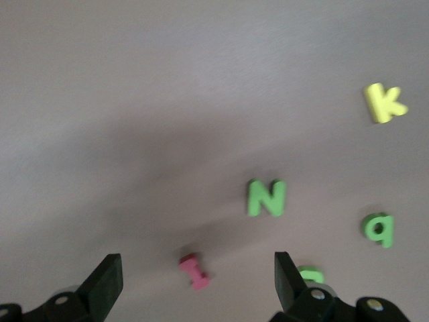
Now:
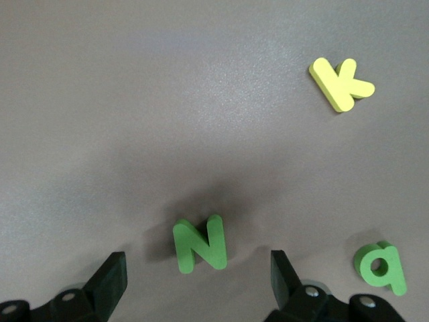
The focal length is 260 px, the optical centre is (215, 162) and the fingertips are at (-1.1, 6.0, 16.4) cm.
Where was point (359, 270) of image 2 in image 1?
[365, 229]
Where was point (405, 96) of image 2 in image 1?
[425, 118]
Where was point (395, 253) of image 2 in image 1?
[390, 220]
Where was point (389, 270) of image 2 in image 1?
[383, 231]
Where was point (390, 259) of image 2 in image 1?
[386, 224]
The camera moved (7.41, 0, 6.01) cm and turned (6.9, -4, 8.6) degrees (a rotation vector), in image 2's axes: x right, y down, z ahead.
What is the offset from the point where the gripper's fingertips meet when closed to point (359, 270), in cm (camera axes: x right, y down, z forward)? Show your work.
In image 1: (365, 229)
Lens distortion: small
Without the rotation = (365, 229) rotated by (-6.9, 4, -8.6) degrees = (408, 241)
Shift in x = 408 - 359 = 49 px
Pixels from centre = 408 - 215 = 193 px
Depth = (focal length * move right - pixels from centre * move ahead) / shift = (260 * 7.41 - 193 * 6.01) / 49 = (1926.6 - 1159.93) / 49 = 766.67 / 49 = 15.6 cm
Right of the camera = (x - centre x) * depth / focal length = (359 - 215) * 15.6 / 260 = 8.6 cm
Down from the camera = (y - centre y) * depth / focal length = (270 - 162) * 15.6 / 260 = 6.5 cm
Offset = (right, down, depth) - fingertips = (8.6, 6.5, 15.6) - (-1.1, 6.0, 16.4) = (9.7, 0.5, -0.8) cm
Would the fingertips close on that exact spot? no
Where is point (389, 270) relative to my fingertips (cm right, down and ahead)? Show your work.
In image 1: (383, 231)
Lens distortion: small
Without the rotation = (383, 231) rotated by (-6.9, 4, -8.6) degrees = (429, 240)
Shift in x = 429 - 389 = 40 px
Pixels from centre = 429 - 215 = 214 px
Depth = (focal length * move right - pixels from centre * move ahead) / shift = (260 * 7.41 - 214 * 6.01) / 40 = (1926.6 - 1286.14) / 40 = 640.46 / 40 = 16.0 cm
Right of the camera: about 10.8 cm
Down from the camera: about 6.8 cm
Offset = (right, down, depth) - fingertips = (10.8, 6.8, 16.0) - (-1.1, 6.0, 16.4) = (11.9, 0.8, -0.4) cm
Would the fingertips close on that exact spot? no
